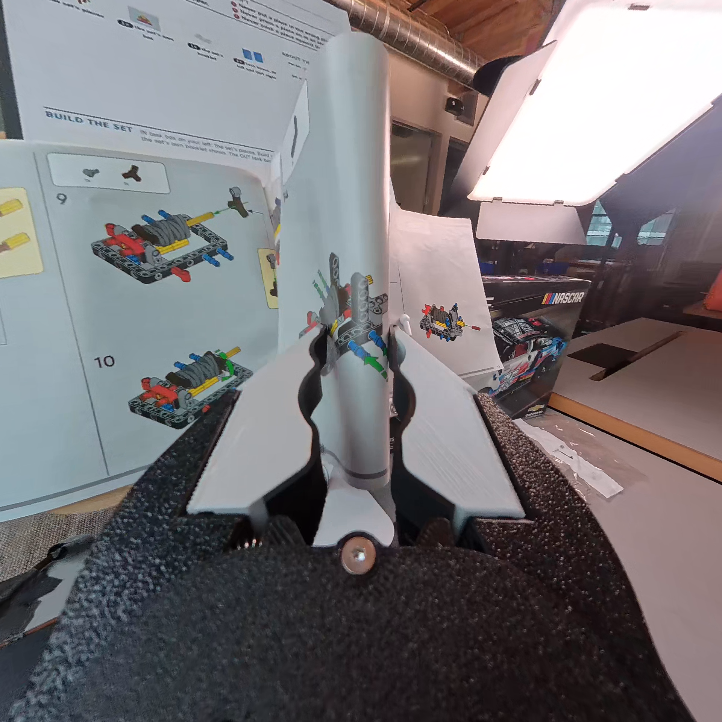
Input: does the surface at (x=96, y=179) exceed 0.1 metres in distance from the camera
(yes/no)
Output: Yes.
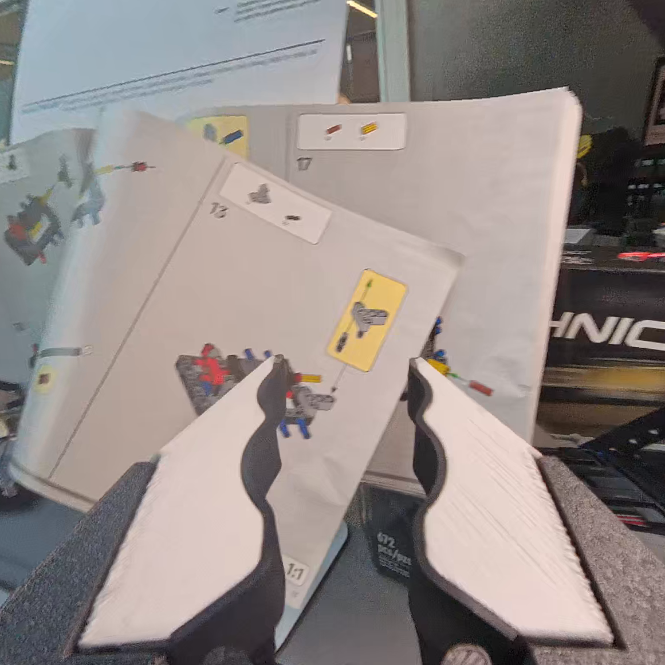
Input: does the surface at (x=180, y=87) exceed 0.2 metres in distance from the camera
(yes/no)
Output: Yes.
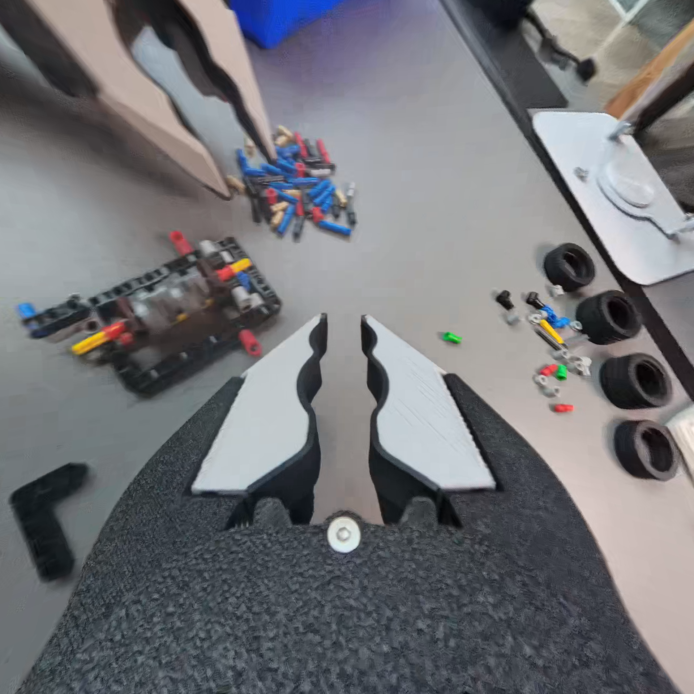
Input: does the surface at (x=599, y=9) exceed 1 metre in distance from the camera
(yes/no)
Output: Yes.
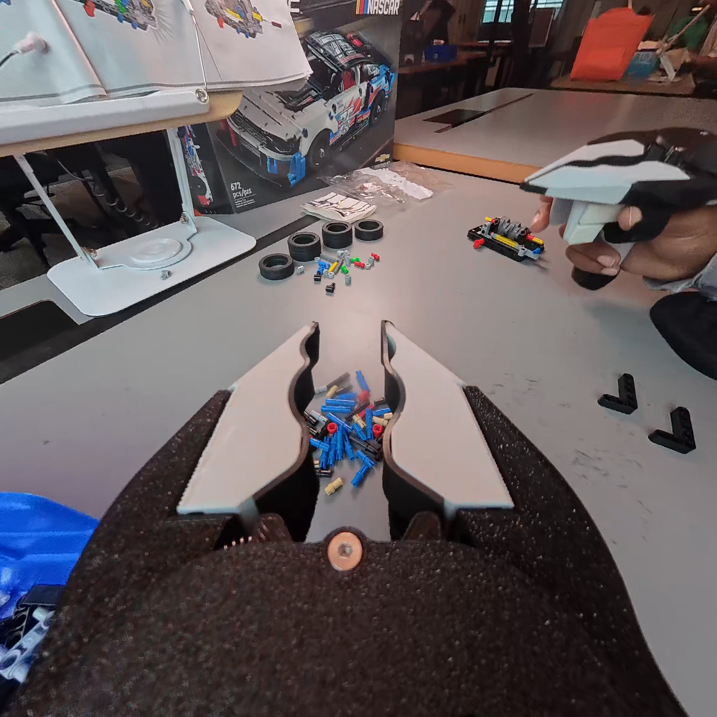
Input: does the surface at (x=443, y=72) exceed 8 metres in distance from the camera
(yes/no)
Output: No.
